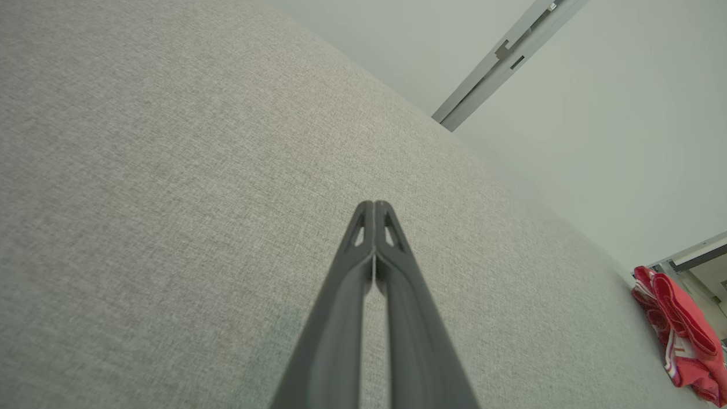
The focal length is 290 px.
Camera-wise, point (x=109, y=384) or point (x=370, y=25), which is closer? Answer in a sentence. Between point (x=109, y=384) and point (x=370, y=25), the one more in the foreground is point (x=109, y=384).
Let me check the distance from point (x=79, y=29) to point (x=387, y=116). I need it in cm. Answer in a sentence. The segment joining point (x=79, y=29) and point (x=387, y=116) has a length of 27.4 centimeters.
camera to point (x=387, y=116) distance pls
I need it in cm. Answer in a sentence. The z-distance from the camera to point (x=387, y=116) is 33.4 centimeters.
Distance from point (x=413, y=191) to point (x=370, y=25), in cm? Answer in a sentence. From point (x=370, y=25) to point (x=413, y=191) it is 51.8 centimeters.
